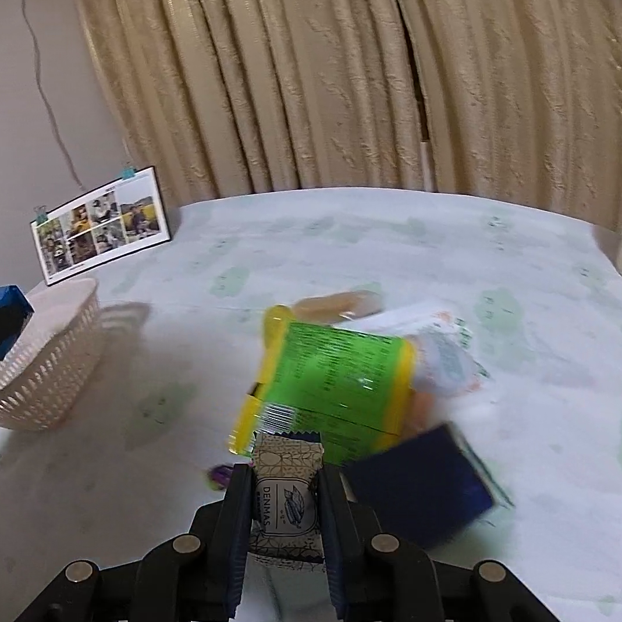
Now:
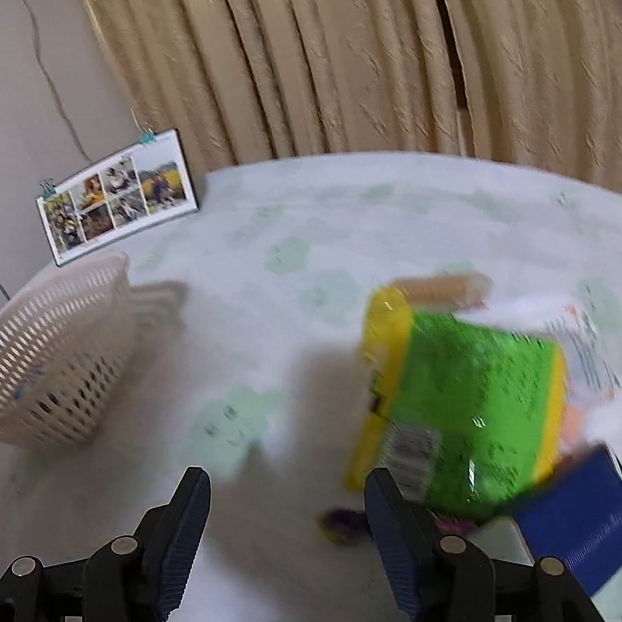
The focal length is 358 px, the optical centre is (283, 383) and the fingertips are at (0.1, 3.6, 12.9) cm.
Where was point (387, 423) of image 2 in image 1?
[262, 404]
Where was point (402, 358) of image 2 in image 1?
[277, 355]
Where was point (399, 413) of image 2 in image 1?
[270, 396]
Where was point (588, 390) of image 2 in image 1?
[447, 380]
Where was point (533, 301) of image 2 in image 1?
[410, 309]
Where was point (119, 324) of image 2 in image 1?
[90, 335]
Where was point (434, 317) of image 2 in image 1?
[303, 325]
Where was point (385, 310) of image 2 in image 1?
[274, 322]
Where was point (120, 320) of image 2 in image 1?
[90, 332]
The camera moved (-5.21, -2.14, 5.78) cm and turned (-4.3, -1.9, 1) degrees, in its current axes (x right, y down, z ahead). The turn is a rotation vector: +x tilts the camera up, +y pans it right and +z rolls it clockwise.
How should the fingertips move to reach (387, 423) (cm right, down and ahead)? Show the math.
In image 1: (262, 404)
Lens distortion: small
Without the rotation = (262, 404) rotated by (4.3, 1.9, -1) degrees = (274, 377)
Disparity in x = 274 − 387 = -113 px
Pixels from centre = 274 − 283 = -9 px
Depth = (focal length × move right − pixels from centre × move ahead) / disparity = (358 × (-5.21) − (-9) × 5.78) / (-113) = (-1865.18 − (-52.02)) / (-113) = -1813.16 / (-113) = 16.0 cm
Right of the camera ≈ 4.8 cm
Down from the camera ≈ 1.9 cm
Offset = (right, down, depth) − fingertips = (4.8, 1.9, 16.0) − (0.1, 3.6, 12.9) = (4.7, -1.7, 3.1) cm
Between the fingers? no
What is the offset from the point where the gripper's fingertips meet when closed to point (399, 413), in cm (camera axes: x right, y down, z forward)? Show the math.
In image 1: (270, 396)
Lens distortion: small
Without the rotation = (270, 396) rotated by (4.3, 1.9, -1) degrees = (282, 369)
Disparity in x = 282 − 399 = -117 px
Pixels from centre = 282 − 283 = -1 px
Depth = (focal length × move right − pixels from centre × move ahead) / disparity = (358 × (-5.21) − (-1) × 5.78) / (-117) = (-1865.18 − (-5.78)) / (-117) = -1859.4 / (-117) = 15.9 cm
Right of the camera ≈ 5.3 cm
Down from the camera ≈ 1.4 cm
Offset = (right, down, depth) − fingertips = (5.3, 1.4, 15.9) − (0.1, 3.6, 12.9) = (5.2, -2.2, 3.0) cm
Between the fingers? no
